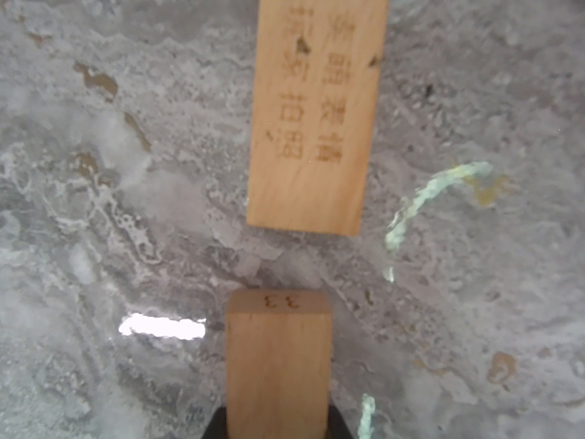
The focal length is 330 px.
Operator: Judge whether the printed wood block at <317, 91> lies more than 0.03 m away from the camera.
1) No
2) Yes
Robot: 2
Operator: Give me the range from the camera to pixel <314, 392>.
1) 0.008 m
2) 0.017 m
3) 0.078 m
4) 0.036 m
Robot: 3
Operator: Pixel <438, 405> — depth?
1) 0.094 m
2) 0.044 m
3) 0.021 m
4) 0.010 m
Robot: 1
